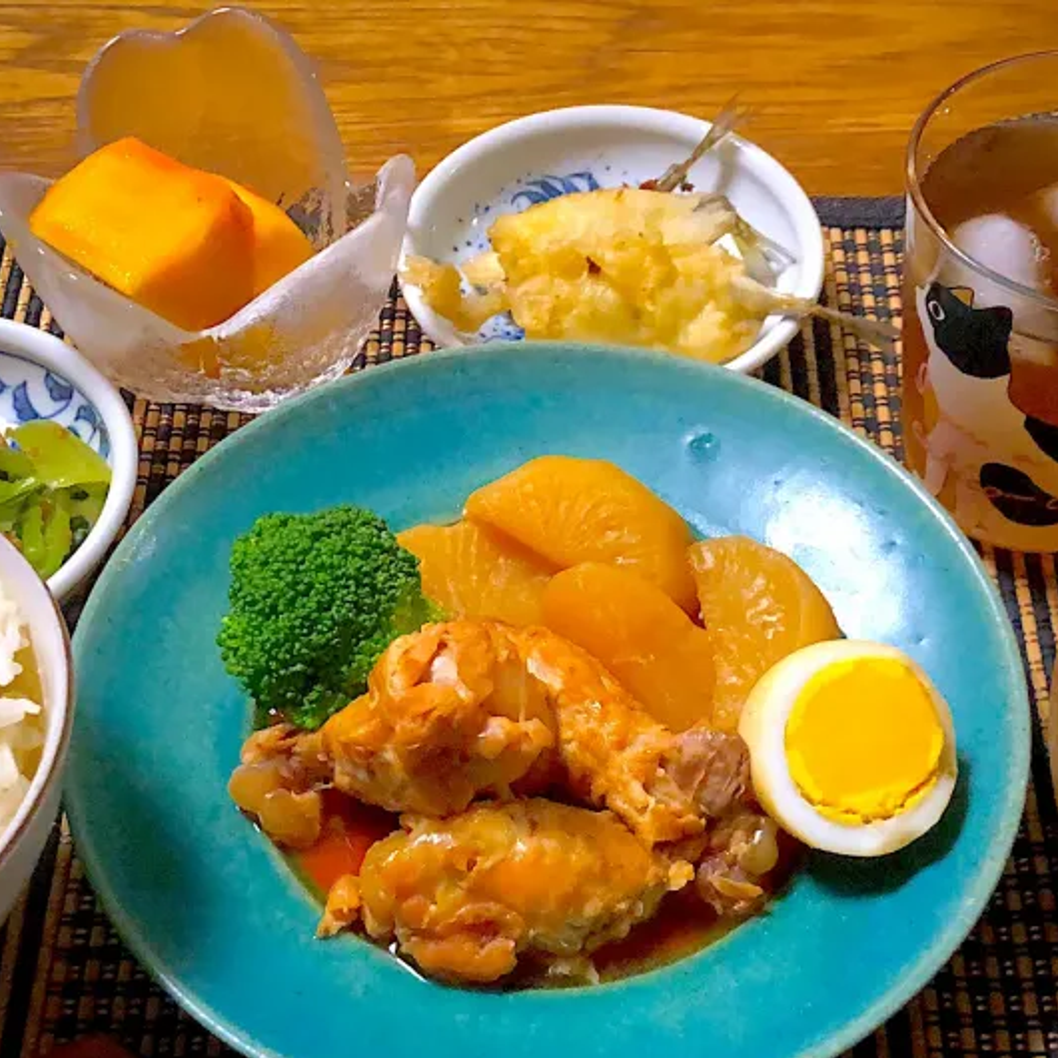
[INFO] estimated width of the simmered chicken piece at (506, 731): 3.2 cm
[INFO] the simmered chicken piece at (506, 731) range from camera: 34.2 cm
